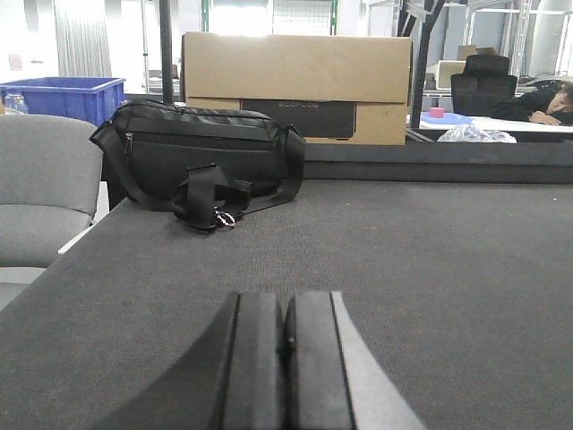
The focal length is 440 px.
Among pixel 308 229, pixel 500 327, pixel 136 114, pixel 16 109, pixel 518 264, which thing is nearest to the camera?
pixel 500 327

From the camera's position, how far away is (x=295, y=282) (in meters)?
0.491

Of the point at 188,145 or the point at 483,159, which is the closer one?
the point at 188,145

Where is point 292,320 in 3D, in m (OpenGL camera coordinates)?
(0.003, -0.026, -0.093)

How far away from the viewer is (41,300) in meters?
0.454

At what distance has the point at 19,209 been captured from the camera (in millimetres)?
1147

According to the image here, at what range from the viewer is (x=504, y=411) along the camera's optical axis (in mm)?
311

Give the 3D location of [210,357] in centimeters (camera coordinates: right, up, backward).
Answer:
(-1.2, -3.0, -8.3)

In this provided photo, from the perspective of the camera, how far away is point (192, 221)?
622 mm

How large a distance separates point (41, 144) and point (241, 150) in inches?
25.84

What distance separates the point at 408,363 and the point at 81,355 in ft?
0.883

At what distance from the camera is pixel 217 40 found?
862 millimetres

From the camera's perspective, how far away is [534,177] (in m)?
0.918

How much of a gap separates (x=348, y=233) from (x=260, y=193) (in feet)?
0.695

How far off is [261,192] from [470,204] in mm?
365

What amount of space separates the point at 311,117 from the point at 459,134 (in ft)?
3.192

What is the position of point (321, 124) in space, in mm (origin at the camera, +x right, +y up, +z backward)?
(93, 145, -899)

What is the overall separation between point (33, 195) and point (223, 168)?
656 mm

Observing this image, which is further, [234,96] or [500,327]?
[234,96]

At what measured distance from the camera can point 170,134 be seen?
29.05 inches

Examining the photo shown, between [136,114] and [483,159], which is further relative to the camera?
[483,159]

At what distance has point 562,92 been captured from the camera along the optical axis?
7.567 feet

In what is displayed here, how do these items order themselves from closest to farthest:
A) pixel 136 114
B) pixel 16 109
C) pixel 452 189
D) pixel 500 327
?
1. pixel 500 327
2. pixel 136 114
3. pixel 452 189
4. pixel 16 109
